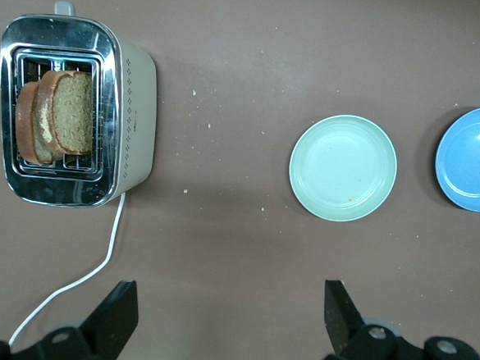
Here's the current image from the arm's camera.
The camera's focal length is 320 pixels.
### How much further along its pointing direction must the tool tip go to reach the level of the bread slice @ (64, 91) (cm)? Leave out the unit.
22.9

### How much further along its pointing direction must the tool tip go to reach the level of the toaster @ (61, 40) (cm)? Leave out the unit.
24.6

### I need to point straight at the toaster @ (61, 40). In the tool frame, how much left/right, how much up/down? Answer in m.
left 0.228 and up 0.198

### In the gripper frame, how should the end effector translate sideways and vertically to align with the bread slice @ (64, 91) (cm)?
left 21.7 and up 13.3

